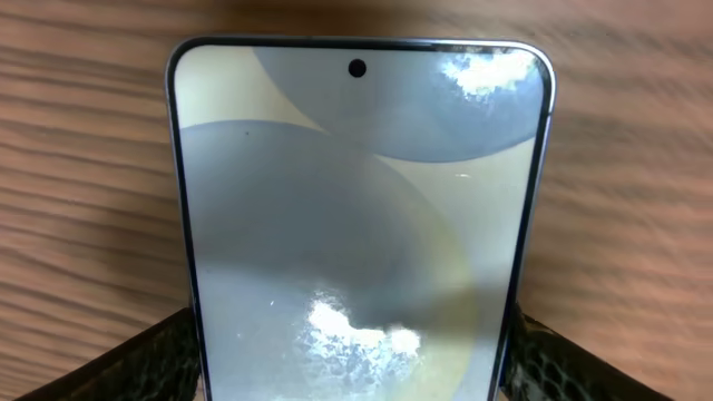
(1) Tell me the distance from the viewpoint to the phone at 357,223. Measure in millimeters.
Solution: 77 mm
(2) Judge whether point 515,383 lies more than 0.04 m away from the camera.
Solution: Yes
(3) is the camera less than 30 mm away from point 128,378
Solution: No
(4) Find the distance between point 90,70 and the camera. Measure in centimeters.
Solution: 7.8 cm
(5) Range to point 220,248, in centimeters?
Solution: 8.1 cm
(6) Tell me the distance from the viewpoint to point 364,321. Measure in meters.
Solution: 0.084 m
